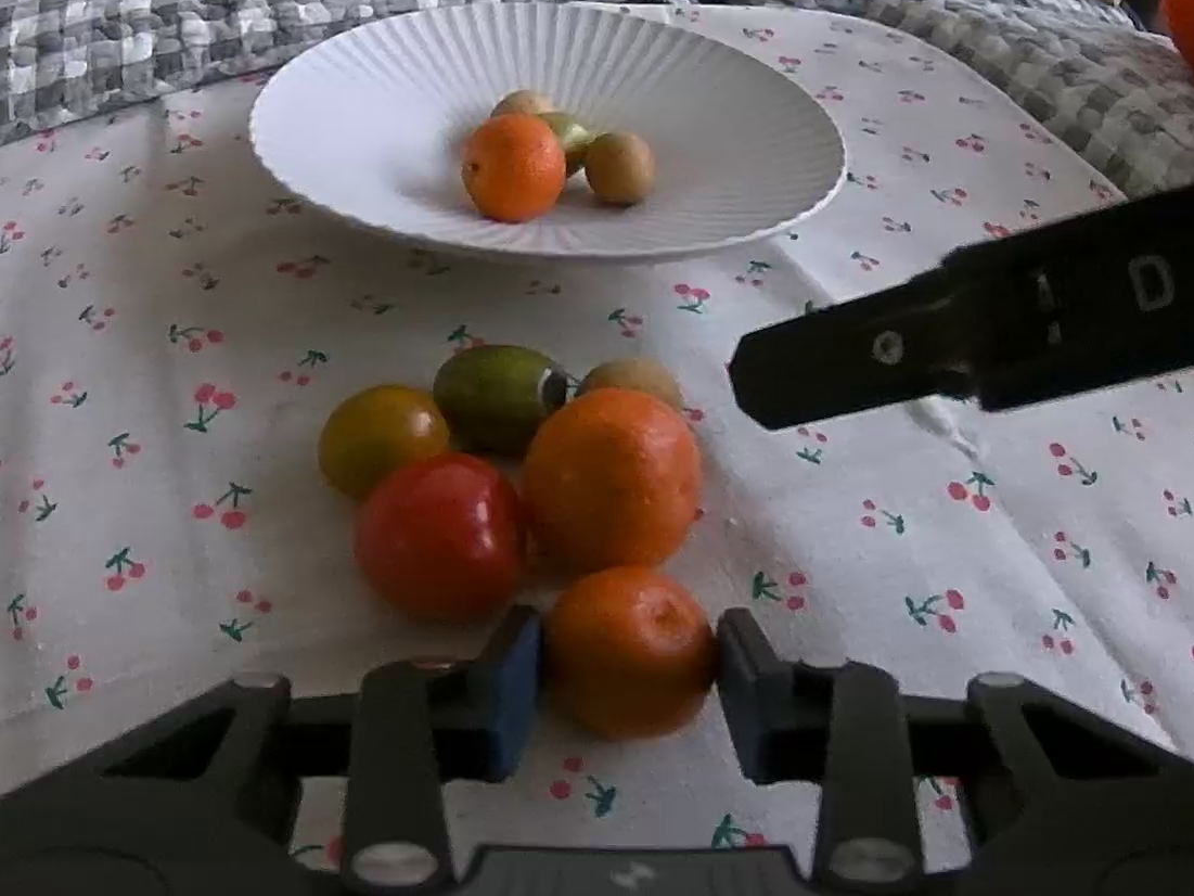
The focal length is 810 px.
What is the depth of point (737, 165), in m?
0.289
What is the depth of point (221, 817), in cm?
6.2
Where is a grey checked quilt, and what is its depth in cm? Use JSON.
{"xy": [127, 8], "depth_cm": 30.4}
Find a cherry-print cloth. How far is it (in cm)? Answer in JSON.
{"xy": [60, 370], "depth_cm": 20.2}
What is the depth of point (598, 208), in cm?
28.3
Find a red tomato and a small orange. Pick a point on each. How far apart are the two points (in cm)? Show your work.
Red tomato: pixel (439, 537), depth ≈ 16.0 cm
Small orange: pixel (512, 160), depth ≈ 24.6 cm
Difference in the image plane ≈ 10.9 cm
Depth difference = 24.6 − 16.0 = 8.6 cm
Straight-line distance = √(difference in the image plane² + depth difference²) = √(10.9² + 8.6²) = 13.9 cm
